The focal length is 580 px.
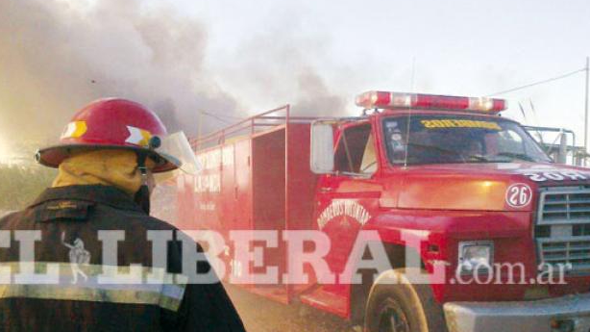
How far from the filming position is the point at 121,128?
70.8 inches

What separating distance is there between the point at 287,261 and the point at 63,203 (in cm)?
461

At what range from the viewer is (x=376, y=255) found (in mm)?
4420

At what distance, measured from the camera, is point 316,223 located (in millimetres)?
5629

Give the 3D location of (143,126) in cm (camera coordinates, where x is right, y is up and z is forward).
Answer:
(-50, 13, 188)

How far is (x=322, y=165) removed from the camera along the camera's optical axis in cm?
466

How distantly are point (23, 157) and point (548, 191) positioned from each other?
30.5 meters

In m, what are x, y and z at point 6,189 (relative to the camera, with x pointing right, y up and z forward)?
(-14.05, -1.12, 27.73)

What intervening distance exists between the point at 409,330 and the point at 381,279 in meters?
0.46

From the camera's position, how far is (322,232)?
5.46 meters

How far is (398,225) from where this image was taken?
4.10 m

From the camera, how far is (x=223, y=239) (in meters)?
7.56

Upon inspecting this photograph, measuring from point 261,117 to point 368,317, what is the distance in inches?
114

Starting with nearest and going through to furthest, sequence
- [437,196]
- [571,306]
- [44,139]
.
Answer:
[571,306]
[437,196]
[44,139]

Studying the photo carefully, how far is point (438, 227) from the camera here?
143 inches

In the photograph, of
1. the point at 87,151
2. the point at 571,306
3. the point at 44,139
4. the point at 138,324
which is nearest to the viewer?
the point at 138,324

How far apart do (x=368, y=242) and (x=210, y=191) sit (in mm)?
3970

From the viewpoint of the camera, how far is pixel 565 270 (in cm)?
369

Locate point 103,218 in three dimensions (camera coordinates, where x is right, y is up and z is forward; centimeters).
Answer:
(-50, -14, 150)

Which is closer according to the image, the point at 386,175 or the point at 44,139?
the point at 386,175

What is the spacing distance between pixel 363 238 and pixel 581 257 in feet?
4.98

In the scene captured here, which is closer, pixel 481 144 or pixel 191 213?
pixel 481 144

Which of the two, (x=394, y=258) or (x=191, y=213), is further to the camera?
(x=191, y=213)
